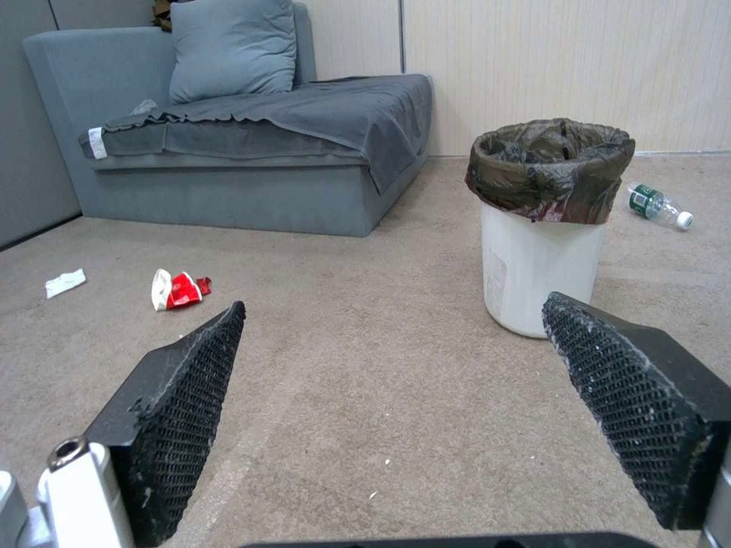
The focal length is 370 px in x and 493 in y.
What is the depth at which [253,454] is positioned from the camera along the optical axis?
0.566m

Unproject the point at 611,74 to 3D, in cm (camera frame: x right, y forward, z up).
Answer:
(92.9, 137.7, 57.8)

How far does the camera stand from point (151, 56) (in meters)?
1.695

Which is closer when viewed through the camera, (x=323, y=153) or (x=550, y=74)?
(x=323, y=153)

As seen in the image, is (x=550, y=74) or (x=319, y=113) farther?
(x=550, y=74)

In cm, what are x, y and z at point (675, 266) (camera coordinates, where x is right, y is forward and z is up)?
(70.0, 82.6, 2.2)

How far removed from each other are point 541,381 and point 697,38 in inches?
51.11

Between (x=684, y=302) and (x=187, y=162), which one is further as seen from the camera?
(x=187, y=162)

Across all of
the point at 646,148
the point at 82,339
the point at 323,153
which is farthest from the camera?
the point at 646,148

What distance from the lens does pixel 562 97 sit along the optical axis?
1.462 metres

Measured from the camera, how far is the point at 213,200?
1.308 metres

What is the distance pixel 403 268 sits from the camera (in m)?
0.967

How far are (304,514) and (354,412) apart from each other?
0.508 feet

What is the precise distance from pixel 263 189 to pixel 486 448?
36.69 inches

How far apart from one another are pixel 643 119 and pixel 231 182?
152.4 cm

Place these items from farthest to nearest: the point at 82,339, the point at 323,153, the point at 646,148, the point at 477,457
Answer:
the point at 646,148, the point at 323,153, the point at 82,339, the point at 477,457

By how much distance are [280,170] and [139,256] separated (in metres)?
0.503

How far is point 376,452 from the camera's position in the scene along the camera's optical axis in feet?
1.804

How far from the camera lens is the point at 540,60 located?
144.3 centimetres

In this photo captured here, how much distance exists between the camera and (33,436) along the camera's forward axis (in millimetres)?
645

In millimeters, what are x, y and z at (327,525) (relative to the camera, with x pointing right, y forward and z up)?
(-44, 471, -234)

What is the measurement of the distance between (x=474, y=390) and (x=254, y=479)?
1.183 feet

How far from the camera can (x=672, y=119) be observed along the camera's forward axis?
135.9 centimetres
